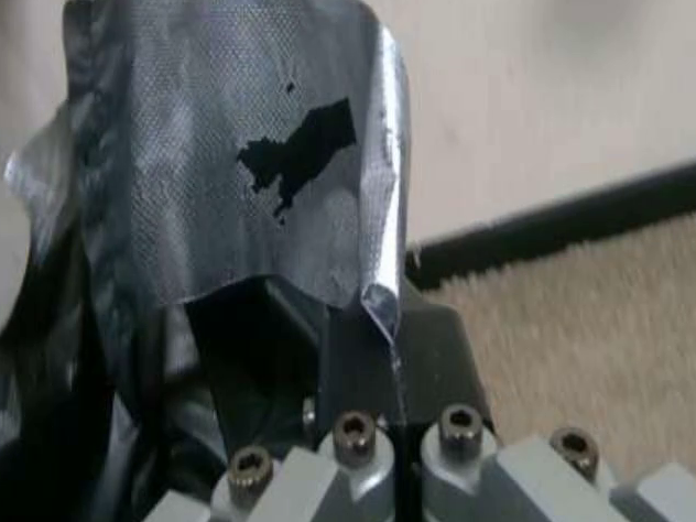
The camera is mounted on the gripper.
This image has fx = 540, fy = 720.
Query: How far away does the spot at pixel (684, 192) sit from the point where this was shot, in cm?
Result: Approx. 54.0 centimetres
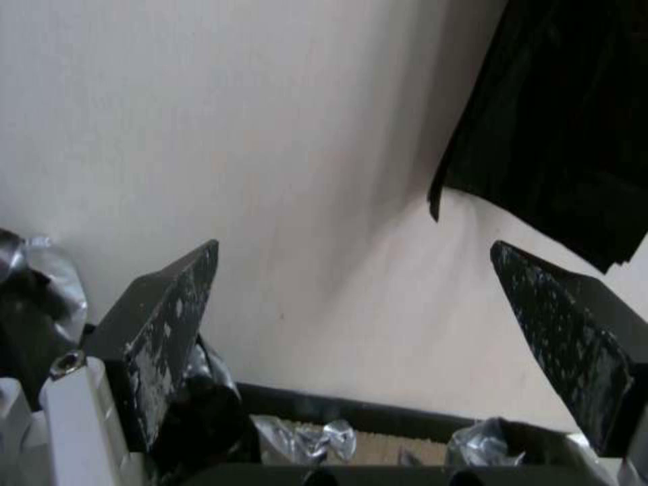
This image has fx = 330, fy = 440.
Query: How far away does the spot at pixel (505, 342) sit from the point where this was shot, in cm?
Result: Approx. 55.6 centimetres
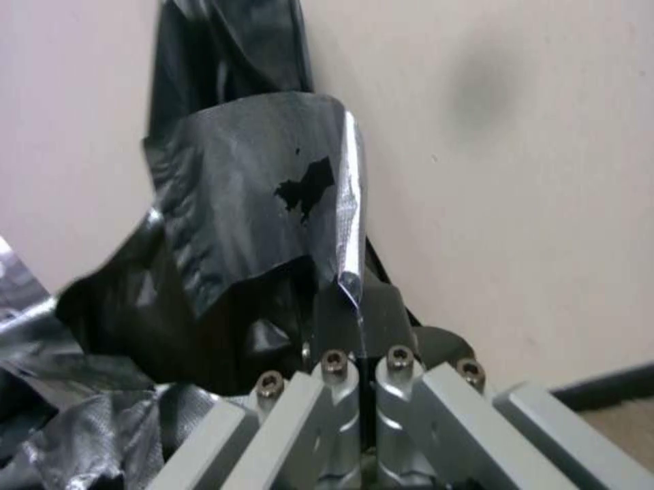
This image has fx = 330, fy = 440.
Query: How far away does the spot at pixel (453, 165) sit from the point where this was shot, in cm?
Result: Approx. 47.7 centimetres
